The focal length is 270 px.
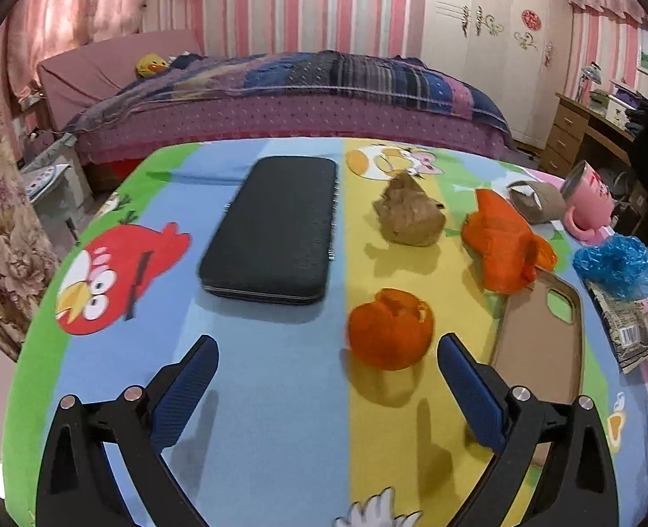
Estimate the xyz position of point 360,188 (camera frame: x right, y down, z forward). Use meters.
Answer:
(0.033, -0.068, 0.237)

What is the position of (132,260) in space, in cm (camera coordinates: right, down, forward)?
(-15.0, -0.2, 17.3)

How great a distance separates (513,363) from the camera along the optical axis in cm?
12.2

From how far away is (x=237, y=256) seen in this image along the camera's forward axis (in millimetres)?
159

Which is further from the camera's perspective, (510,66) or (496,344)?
(510,66)

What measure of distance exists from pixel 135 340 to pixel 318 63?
1.085 metres

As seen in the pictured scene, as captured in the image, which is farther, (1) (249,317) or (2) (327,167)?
(2) (327,167)

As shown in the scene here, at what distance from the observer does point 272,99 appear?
819mm

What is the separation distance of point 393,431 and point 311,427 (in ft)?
0.125

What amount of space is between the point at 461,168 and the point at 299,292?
0.247 meters

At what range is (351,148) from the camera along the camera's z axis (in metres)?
0.283

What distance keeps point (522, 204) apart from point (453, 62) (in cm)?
225.8

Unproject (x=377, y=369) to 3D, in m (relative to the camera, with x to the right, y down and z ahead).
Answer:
(0.027, 0.054, 0.128)

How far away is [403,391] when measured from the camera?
0.119 metres

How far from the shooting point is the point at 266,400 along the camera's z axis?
0.115 metres

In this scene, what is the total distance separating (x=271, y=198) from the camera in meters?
0.198

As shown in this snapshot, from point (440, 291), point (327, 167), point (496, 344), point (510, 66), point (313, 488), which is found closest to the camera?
point (313, 488)

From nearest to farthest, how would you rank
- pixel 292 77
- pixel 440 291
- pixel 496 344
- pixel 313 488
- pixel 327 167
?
pixel 313 488, pixel 496 344, pixel 440 291, pixel 327 167, pixel 292 77

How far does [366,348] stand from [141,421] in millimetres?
97

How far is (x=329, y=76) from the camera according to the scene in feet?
2.588

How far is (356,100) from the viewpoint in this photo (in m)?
0.804

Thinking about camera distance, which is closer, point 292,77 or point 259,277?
point 259,277

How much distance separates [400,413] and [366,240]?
0.120 m
